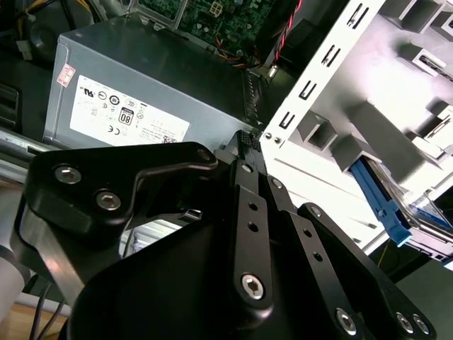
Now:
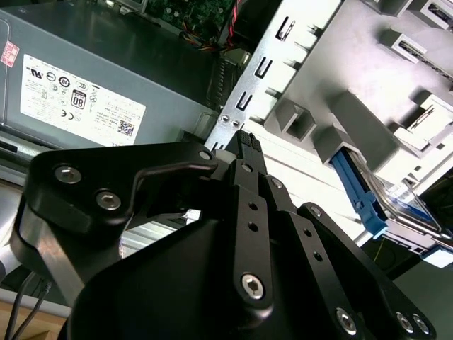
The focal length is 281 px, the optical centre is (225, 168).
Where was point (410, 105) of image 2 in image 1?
[427, 115]
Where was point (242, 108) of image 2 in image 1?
[284, 126]
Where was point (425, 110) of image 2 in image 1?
[441, 120]
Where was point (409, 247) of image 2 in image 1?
[430, 254]
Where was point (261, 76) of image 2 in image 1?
[304, 97]
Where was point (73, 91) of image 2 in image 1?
[122, 109]
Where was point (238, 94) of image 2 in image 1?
[281, 114]
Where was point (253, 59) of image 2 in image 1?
[298, 82]
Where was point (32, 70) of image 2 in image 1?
[85, 89]
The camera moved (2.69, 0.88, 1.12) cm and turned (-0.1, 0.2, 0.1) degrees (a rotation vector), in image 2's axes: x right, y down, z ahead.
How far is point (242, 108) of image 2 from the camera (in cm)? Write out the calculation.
In image 1: (284, 126)
Lens distortion: small
Without the rotation = (284, 126) rotated by (0.1, -0.2, -0.1) degrees = (283, 125)
Parallax in x = 283 − 242 = 41 px
Pixels from centre = 283 − 225 = 58 px
Depth = (focal length × move right − pixels from centre × move ahead) ÷ parallax = (281 × 2.69 − 58 × 1.12) ÷ 41 = (755.89 − 64.96) ÷ 41 = 690.93 ÷ 41 = 16.9 cm
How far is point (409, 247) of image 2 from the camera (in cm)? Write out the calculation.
In image 1: (430, 254)
Lens distortion: small
Without the rotation = (430, 254) rotated by (0.1, -0.2, -0.1) degrees = (429, 253)
Parallax in x = 429 − 409 = 20 px
Pixels from centre = 429 − 225 = 204 px
Depth = (focal length × move right − pixels from centre × move ahead) ÷ parallax = (281 × 2.69 − 204 × 1.12) ÷ 20 = (755.89 − 228.48) ÷ 20 = 527.41 ÷ 20 = 26.4 cm
